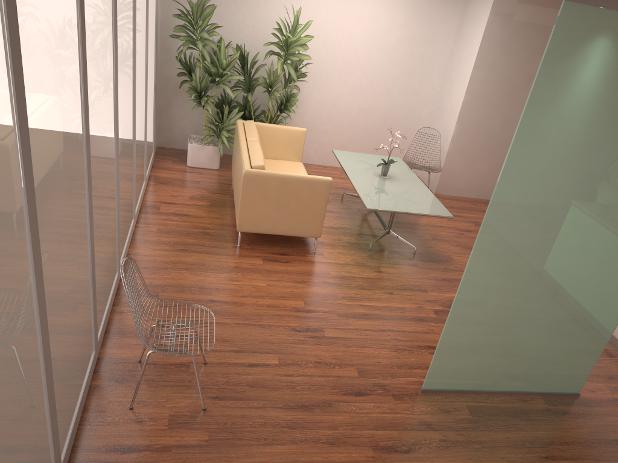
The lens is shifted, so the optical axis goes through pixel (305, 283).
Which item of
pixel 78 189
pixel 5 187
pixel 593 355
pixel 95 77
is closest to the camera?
pixel 5 187

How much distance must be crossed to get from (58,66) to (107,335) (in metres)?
2.11

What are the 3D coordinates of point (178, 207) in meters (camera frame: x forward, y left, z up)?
(5.90, 1.40, 0.84)

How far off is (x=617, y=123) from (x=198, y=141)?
5.27m

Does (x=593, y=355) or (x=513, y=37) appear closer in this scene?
(x=593, y=355)

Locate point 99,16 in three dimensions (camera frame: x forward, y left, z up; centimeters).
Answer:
(296, 114, 148)

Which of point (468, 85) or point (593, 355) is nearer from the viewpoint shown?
point (593, 355)

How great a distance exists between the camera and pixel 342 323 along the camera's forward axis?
14.6 feet

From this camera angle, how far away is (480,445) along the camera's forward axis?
3501 millimetres

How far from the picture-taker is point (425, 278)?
5.42 m

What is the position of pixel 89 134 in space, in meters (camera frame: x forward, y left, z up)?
(2.84, 1.15, 0.79)

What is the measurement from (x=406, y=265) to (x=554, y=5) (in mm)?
3977

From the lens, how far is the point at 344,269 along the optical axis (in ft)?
17.4

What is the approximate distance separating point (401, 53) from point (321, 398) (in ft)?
18.2

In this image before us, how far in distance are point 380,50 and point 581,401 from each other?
17.4 ft

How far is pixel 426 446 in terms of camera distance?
11.2 ft

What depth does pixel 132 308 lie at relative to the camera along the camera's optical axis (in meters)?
2.95

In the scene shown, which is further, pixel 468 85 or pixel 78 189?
pixel 468 85

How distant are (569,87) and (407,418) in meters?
2.22

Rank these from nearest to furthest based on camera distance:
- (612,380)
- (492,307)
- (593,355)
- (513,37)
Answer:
(492,307)
(593,355)
(612,380)
(513,37)

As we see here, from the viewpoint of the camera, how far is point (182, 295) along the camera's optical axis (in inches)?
175

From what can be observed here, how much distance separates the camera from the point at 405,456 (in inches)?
131

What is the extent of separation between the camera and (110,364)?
3.58m
